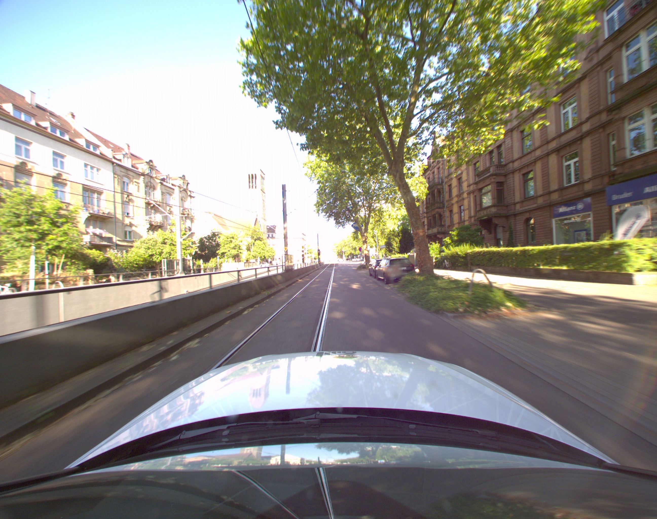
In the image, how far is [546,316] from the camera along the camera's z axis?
531cm

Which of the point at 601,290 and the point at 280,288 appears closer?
the point at 601,290

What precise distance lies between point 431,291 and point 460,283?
852mm

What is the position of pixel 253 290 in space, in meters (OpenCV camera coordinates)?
(-3.26, 1.32, 10.10)

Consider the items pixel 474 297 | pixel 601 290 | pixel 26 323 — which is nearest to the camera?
pixel 474 297

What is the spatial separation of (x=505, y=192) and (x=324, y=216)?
22.5m

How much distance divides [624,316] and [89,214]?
4387 cm

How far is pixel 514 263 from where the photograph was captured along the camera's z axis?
13887mm

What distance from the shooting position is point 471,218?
29.0 meters

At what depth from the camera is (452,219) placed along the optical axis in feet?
113

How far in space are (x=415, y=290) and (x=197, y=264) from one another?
148ft

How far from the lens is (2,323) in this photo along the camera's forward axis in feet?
27.2

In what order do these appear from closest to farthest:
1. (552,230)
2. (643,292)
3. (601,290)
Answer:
(643,292) < (601,290) < (552,230)

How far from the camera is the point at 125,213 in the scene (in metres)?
36.6

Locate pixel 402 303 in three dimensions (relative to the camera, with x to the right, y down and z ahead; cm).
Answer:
(224, 144, 793)

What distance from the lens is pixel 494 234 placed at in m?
24.7

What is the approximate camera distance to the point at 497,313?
577cm

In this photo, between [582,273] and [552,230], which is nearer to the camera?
[582,273]

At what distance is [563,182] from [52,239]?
36402 mm

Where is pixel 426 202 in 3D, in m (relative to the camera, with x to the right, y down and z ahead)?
(14.97, -8.74, 39.28)

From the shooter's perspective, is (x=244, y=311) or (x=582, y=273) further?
(x=582, y=273)

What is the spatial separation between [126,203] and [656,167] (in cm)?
5196

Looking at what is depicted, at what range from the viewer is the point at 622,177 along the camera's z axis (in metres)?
12.3
